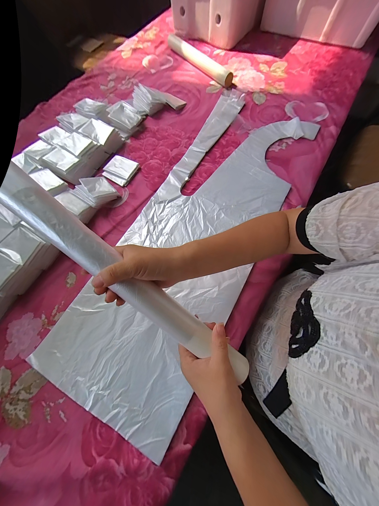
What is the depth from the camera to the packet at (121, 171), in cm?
46.5
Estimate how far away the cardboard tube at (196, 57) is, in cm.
61.7
